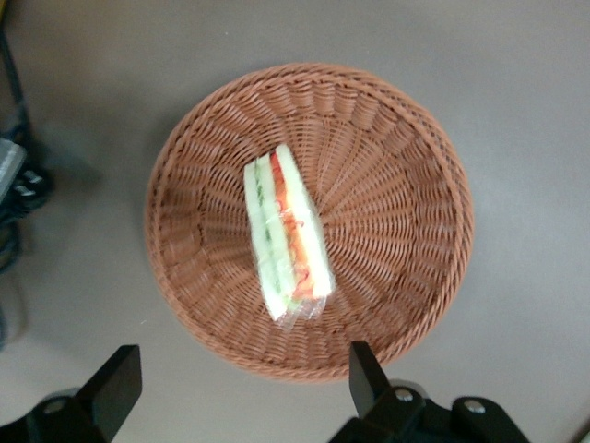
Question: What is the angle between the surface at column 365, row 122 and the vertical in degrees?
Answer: 30

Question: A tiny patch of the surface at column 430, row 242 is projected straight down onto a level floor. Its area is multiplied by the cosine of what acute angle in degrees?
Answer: 64

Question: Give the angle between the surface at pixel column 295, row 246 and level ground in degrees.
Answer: 37

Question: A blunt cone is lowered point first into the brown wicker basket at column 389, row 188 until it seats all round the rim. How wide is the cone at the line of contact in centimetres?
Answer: 27.4

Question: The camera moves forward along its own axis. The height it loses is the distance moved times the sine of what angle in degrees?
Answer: 78

